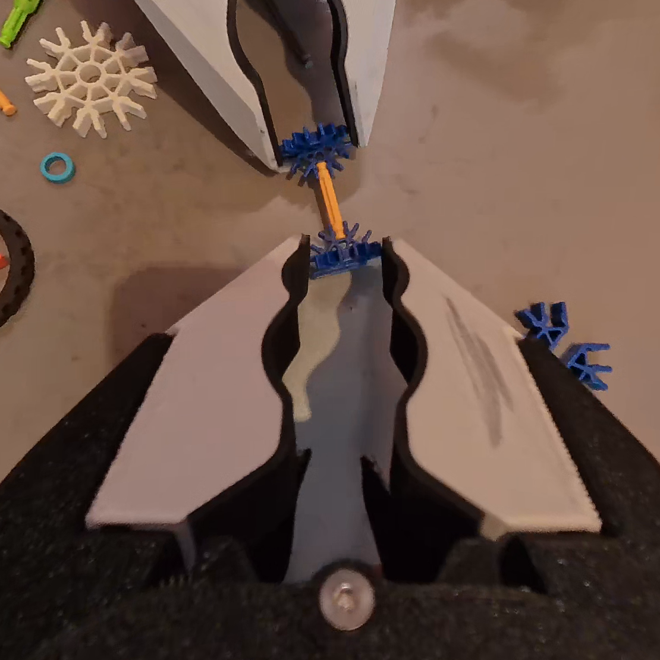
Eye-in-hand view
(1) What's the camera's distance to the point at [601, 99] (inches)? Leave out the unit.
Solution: 6.8
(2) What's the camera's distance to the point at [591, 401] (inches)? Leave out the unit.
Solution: 3.2
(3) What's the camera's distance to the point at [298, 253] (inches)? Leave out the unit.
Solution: 4.9
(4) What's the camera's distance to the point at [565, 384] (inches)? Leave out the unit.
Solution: 3.3
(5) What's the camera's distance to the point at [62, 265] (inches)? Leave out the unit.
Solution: 5.9
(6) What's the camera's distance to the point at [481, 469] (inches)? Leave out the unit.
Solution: 2.8
